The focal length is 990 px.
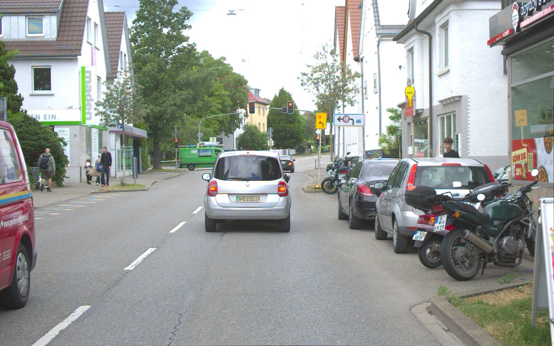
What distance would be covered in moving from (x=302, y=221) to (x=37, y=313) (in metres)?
13.1

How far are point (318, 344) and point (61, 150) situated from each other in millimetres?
38222

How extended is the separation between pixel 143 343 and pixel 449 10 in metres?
26.1

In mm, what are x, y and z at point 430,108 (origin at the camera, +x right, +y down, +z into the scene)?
(5969, -2314, 37914)

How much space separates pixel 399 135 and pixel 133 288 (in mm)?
39673

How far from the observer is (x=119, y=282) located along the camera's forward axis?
11918 mm

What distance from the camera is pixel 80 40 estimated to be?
52432 millimetres

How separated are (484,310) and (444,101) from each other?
27.2 meters

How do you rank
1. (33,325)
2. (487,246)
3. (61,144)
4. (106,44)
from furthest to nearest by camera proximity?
(106,44), (61,144), (487,246), (33,325)

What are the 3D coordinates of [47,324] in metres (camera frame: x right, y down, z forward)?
(-2.07, 1.40, 9.00)

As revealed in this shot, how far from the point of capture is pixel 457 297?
9.88 m

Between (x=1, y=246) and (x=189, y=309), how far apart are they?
202 cm

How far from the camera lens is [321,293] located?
35.6ft

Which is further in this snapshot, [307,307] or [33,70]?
[33,70]

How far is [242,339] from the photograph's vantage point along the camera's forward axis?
27.0 ft

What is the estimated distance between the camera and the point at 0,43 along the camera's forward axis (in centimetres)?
4637

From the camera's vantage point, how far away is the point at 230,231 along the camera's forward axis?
19.3 m

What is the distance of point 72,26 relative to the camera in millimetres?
53090

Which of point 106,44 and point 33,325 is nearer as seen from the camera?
point 33,325

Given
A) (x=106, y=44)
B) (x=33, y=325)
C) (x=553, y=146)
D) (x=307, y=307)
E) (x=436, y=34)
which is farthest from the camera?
(x=106, y=44)

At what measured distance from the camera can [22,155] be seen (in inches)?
401

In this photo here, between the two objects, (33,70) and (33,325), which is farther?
(33,70)

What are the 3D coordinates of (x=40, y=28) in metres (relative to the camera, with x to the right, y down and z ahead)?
(-12.50, -7.44, 52.66)
